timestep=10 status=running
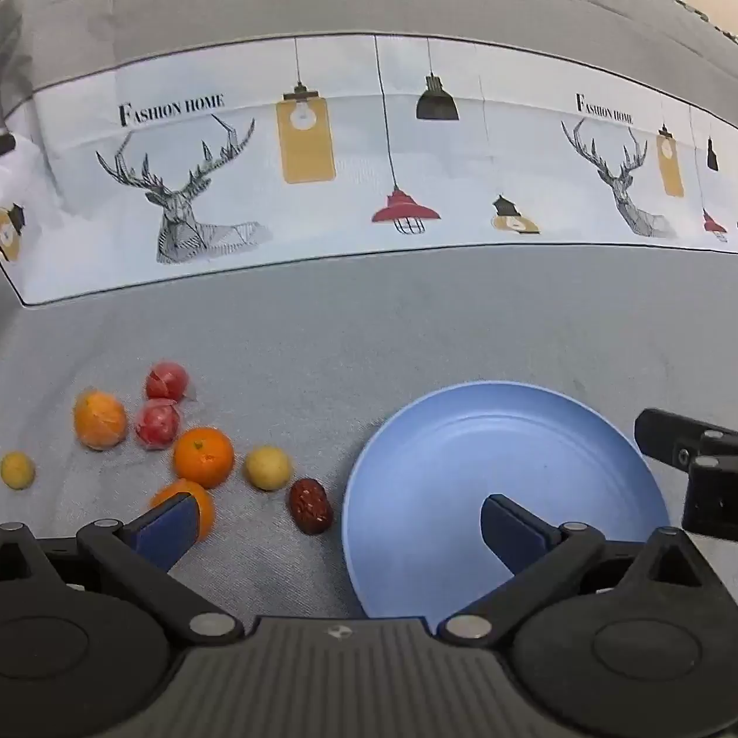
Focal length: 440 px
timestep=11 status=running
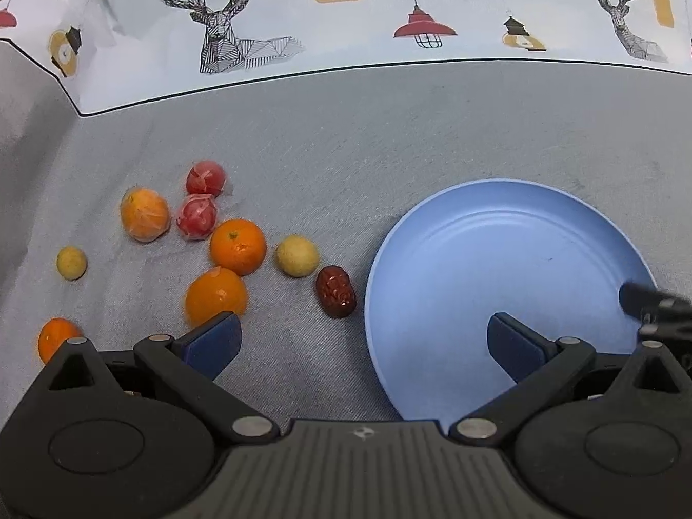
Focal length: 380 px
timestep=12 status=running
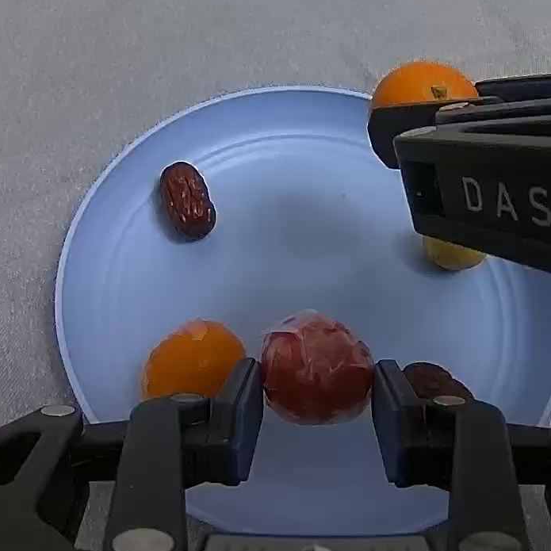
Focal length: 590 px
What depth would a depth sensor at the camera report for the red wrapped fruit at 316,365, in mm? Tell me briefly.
About 146 millimetres.
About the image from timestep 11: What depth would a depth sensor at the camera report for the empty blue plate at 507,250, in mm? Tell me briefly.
Around 255 millimetres.
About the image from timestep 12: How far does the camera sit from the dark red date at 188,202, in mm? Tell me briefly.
That's 242 millimetres.
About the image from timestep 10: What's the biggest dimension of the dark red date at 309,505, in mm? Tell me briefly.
It's 34 millimetres long.
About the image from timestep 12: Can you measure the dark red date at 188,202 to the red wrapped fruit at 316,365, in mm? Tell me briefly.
It's about 119 millimetres.
